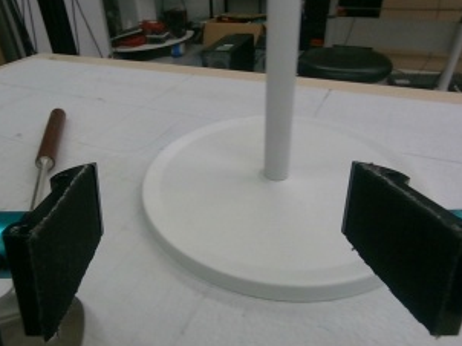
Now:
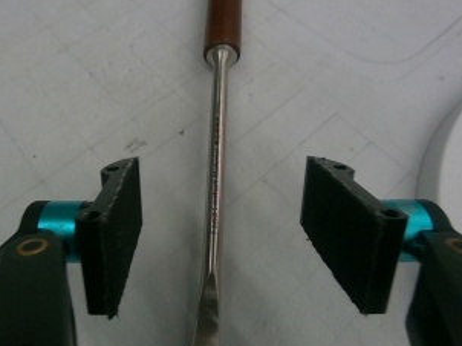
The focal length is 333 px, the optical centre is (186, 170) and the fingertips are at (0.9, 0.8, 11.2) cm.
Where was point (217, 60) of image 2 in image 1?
[41, 163]
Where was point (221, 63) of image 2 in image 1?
[44, 167]
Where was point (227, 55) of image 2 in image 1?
[46, 161]
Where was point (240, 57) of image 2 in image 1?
[56, 164]
